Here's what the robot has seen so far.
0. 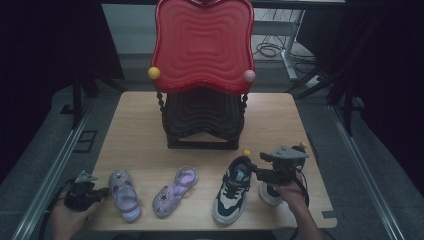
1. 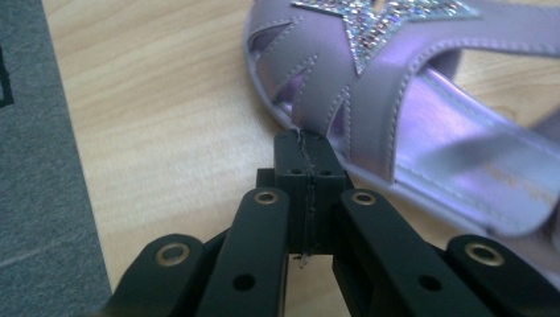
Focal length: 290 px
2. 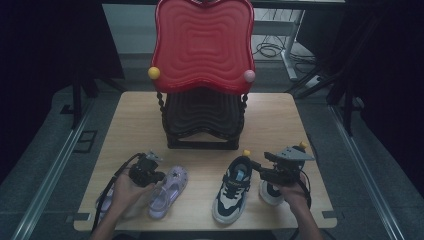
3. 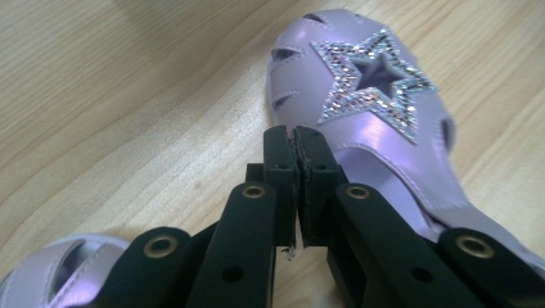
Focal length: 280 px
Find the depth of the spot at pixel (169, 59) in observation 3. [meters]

~0.15 m

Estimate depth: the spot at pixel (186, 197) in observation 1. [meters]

~0.11 m

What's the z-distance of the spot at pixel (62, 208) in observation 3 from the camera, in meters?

~0.13 m

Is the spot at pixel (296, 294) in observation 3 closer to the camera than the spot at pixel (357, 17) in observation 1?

No

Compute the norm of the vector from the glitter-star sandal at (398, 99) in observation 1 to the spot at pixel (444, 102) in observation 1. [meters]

~0.03 m

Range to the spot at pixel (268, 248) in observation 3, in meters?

~0.06 m

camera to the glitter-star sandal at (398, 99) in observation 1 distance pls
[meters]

~0.10 m

